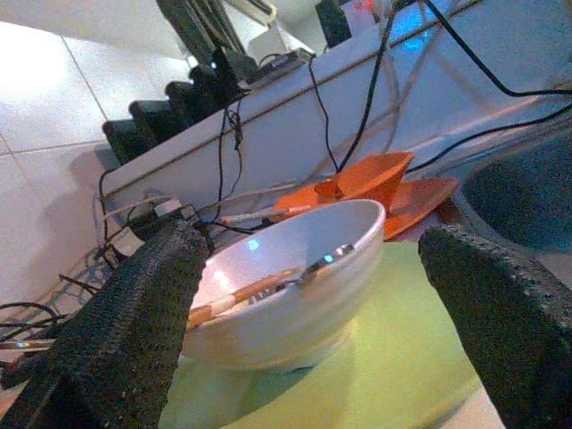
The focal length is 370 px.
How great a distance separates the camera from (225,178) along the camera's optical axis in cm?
69.3

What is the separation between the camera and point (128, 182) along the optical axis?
2.471ft

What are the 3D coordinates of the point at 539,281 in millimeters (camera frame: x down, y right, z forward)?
(12, 45, 64)

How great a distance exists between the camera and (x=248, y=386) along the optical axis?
0.208 meters

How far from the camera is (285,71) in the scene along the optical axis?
57.3 centimetres

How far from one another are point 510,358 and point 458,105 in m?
0.568

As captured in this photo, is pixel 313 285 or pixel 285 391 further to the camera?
pixel 285 391

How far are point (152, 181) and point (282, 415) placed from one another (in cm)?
65.9

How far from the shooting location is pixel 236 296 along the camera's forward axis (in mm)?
199

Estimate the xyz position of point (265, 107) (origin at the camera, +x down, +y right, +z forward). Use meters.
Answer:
(-0.184, -0.037, 0.615)

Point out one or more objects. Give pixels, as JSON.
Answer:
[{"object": "white bowl", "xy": [286, 286]}]

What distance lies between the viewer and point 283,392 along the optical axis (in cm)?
19.0

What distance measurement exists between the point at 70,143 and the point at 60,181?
3.93 inches

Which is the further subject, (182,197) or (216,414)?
(182,197)

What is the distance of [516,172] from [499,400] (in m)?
0.479

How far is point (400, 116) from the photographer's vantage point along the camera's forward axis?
0.580 meters

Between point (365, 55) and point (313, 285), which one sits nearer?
point (313, 285)

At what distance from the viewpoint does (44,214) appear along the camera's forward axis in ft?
2.180
